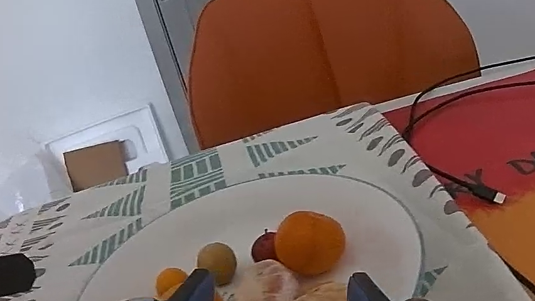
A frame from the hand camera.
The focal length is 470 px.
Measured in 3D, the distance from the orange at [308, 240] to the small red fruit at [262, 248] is four centimetres.
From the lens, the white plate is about twenty-five centimetres away.
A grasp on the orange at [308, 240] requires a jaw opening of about four centimetres.
